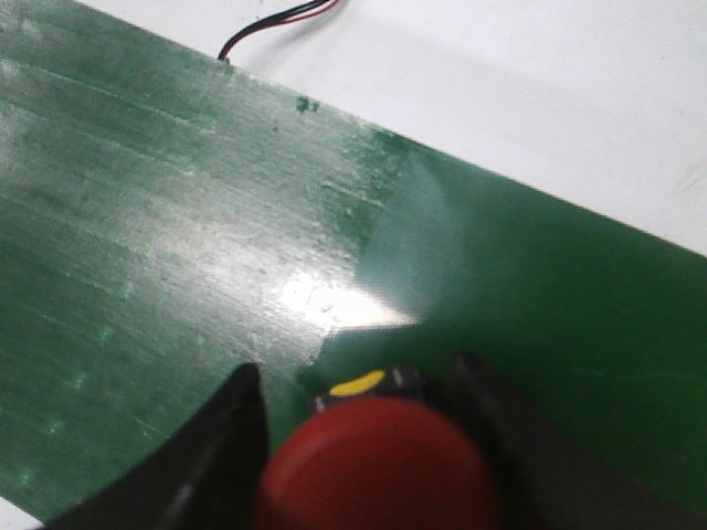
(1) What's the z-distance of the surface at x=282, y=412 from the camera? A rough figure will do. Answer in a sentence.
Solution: The depth is 154 mm.
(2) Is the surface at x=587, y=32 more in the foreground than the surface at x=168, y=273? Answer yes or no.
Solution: no
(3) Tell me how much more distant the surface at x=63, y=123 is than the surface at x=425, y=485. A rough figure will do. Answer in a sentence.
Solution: The surface at x=63, y=123 is 95 mm farther back.
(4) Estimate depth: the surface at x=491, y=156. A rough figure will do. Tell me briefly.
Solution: 238 mm from the camera.
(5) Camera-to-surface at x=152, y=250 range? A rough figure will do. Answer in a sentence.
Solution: It's roughly 167 mm from the lens.
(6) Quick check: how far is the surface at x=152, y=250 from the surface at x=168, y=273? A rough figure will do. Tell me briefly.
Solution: Around 9 mm.
